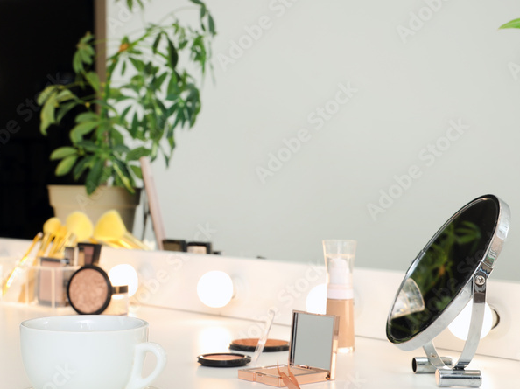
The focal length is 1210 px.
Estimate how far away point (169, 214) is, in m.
1.734
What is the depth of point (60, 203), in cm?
193.1
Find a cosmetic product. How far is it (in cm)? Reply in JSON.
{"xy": [340, 288], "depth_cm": 137.0}
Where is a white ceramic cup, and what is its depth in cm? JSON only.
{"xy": [87, 358], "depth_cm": 103.3}
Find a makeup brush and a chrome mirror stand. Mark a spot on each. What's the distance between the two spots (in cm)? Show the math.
Makeup brush: pixel (19, 264), depth ≈ 171.6 cm
Chrome mirror stand: pixel (468, 351), depth ≈ 119.6 cm
Gap in the image plane ≈ 52.4 cm
Depth gap = 171.6 − 119.6 = 52.0 cm
Distance = √(gap in the image plane² + depth gap²) = √(52.4² + 52.0²) = 73.8 cm
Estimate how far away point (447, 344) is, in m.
1.372
